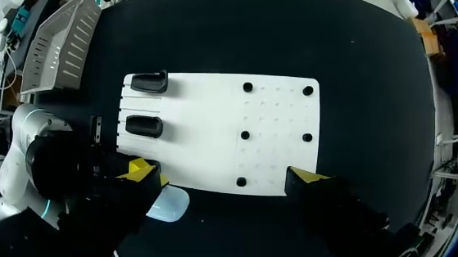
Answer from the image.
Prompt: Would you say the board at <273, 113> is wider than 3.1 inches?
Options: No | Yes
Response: Yes

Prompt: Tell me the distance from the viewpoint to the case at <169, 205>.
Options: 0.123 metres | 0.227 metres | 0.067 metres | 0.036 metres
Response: 0.123 metres

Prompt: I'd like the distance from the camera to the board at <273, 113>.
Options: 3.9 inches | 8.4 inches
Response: 8.4 inches

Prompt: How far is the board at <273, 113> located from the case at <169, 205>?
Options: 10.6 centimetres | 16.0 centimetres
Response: 16.0 centimetres

